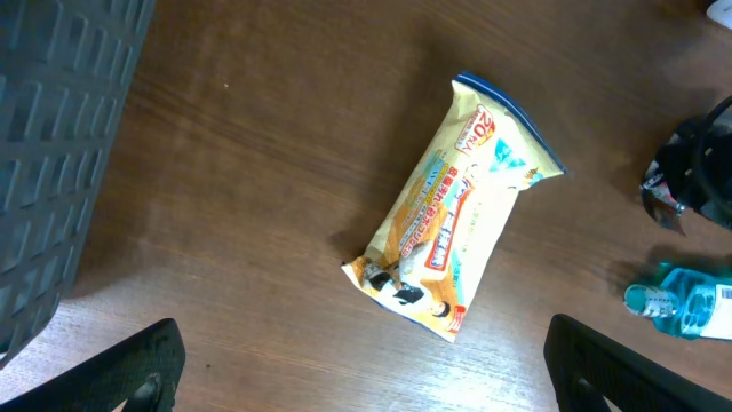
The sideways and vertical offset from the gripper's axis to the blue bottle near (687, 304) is 32cm right and 18cm down.
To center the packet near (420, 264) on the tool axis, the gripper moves 4cm right and 10cm down.
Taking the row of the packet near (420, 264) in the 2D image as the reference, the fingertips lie below it.
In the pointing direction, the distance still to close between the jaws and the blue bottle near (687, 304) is 22cm.
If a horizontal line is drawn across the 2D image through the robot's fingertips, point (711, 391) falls below it.
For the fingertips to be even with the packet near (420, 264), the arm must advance 17cm.
